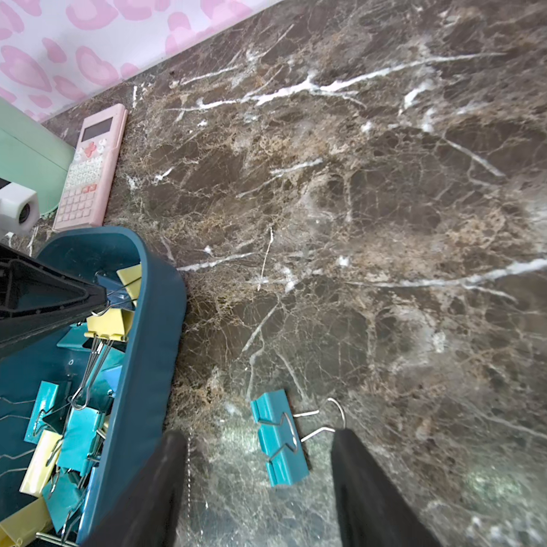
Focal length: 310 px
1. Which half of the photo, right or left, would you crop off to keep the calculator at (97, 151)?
right
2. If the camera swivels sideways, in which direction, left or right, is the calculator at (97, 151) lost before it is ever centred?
right
